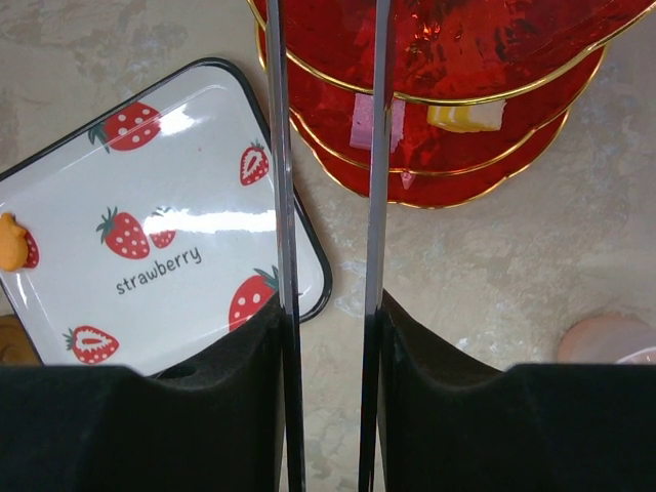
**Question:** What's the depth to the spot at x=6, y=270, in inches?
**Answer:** 17.1 inches

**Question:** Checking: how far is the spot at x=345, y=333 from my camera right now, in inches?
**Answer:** 15.9 inches

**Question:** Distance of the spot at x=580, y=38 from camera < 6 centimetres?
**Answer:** no

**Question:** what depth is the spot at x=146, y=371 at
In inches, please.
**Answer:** 17.3 inches

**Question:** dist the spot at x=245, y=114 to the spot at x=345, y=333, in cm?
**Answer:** 23.4 centimetres

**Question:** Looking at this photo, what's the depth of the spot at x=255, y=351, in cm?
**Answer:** 8.7 centimetres

